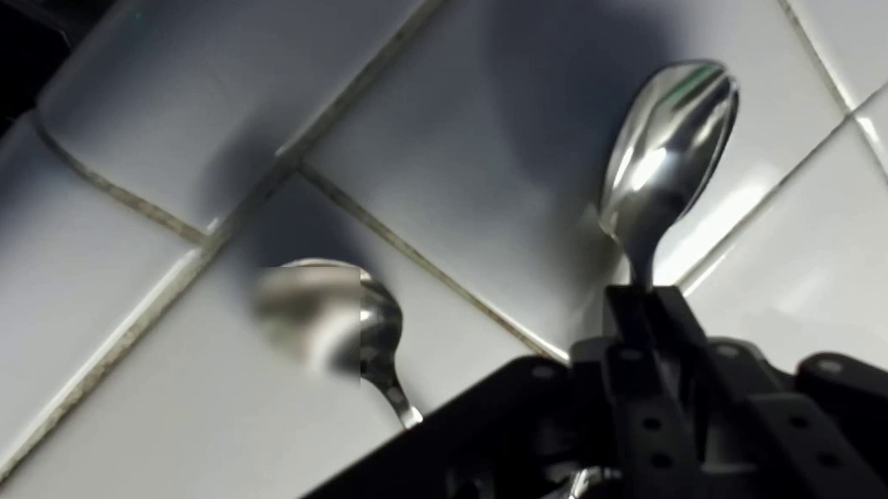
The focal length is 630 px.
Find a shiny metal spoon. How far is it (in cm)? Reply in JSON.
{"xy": [329, 312], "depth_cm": 14.7}
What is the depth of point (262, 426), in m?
0.166
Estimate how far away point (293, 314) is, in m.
0.147
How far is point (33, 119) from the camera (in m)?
0.126
